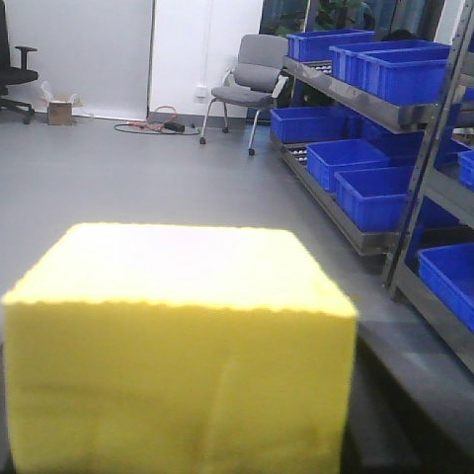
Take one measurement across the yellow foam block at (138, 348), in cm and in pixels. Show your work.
True size ≈ 5.3 cm
Opposite edges: (4, 348), (355, 348)
Size in pixels = 355 - 4 = 351 px
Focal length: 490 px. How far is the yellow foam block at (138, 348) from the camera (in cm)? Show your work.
Distance = focal length * true size / size in pixels = 490 * 5.3 / 351 = 7.4 cm
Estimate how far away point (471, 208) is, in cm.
155.0
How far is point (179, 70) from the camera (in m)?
4.092
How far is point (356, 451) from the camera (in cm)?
7.8
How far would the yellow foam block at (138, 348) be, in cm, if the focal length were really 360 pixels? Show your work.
Distance = focal length * true size / size in pixels = 360 * 5.3 / 351 = 5.4 cm
